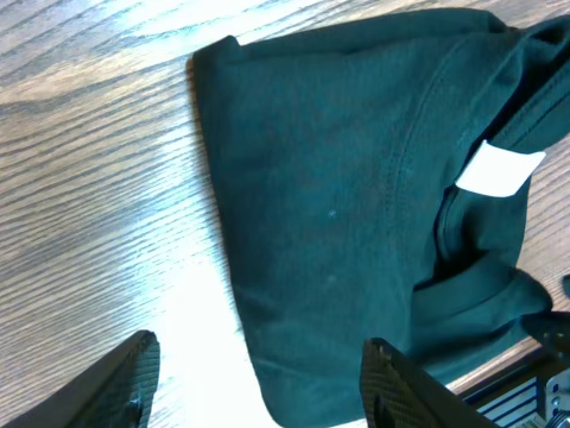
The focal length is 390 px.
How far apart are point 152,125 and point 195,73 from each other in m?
0.03

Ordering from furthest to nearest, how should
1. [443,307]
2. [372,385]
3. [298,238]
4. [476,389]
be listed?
[476,389], [443,307], [298,238], [372,385]

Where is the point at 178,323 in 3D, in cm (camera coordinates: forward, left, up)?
(23.5, 6.6, -6.8)

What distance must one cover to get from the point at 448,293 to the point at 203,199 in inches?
6.76

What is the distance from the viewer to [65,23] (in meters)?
0.16

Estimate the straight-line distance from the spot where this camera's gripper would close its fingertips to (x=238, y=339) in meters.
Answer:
0.17

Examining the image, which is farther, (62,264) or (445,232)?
(445,232)

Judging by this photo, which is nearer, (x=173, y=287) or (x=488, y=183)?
(x=173, y=287)

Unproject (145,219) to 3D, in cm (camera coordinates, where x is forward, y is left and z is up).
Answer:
(20.3, 7.5, -0.3)

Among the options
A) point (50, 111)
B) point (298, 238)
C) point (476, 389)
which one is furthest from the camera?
point (476, 389)

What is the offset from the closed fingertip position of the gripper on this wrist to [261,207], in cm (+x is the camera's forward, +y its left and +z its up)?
(10.6, 0.6, 3.7)

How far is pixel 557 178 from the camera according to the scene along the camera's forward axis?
0.29 meters

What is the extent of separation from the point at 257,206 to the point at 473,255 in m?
0.16

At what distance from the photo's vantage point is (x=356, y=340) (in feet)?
0.82

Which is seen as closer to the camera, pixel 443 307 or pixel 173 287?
pixel 173 287

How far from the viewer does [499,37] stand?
0.21 m

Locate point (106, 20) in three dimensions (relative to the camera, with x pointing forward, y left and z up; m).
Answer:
(0.163, 0.078, 0.084)

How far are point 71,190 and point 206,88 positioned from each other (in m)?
0.08

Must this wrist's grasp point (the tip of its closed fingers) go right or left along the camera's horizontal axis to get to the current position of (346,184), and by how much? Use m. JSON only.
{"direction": "right", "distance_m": 0.039}

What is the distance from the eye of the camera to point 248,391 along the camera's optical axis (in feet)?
0.91

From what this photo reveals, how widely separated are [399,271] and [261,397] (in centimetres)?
13.8

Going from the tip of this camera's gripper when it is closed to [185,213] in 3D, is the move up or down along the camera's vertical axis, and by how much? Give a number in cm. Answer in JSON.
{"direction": "up", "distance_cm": 3.4}

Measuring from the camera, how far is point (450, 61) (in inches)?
8.13

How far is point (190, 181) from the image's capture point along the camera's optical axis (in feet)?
0.67

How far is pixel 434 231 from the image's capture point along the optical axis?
25.6 centimetres

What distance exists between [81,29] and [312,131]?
114mm

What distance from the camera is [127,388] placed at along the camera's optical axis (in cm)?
7.3
